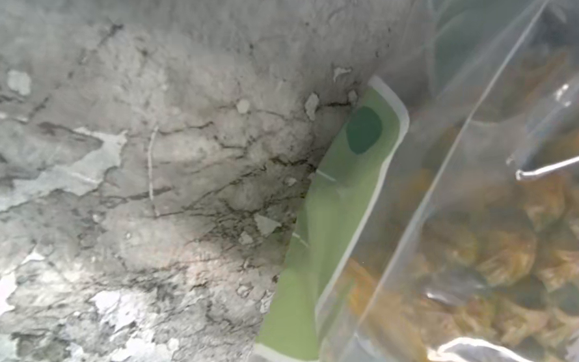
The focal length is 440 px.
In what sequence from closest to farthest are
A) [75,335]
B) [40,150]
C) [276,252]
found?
[40,150]
[75,335]
[276,252]

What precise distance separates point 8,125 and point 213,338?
104 millimetres

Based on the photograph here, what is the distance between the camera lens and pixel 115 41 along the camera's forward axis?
0.402ft

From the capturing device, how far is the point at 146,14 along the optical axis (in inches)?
4.86

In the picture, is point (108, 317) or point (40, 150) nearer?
point (40, 150)

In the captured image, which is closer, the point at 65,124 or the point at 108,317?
the point at 65,124

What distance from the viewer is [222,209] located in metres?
0.159

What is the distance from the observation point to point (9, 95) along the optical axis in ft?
0.383

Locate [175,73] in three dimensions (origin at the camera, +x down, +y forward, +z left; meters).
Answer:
(-0.029, 0.133, 0.032)

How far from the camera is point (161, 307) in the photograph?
16.4 cm

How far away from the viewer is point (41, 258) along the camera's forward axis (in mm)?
136

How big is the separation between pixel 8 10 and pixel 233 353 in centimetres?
14.0

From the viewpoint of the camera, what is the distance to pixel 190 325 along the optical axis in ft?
0.570

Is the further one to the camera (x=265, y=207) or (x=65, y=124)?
(x=265, y=207)

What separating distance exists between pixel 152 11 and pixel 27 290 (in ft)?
0.274

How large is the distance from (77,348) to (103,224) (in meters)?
0.043

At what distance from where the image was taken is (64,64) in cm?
11.9

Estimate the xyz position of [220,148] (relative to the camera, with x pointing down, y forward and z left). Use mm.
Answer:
(-10, 150, 21)

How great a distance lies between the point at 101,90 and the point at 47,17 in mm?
20

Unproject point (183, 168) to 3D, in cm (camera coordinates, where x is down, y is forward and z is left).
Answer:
(-0.4, 14.6, 3.3)

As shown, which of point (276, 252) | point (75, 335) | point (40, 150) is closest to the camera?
point (40, 150)

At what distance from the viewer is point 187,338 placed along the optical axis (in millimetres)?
175

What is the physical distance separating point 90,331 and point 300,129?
95 mm
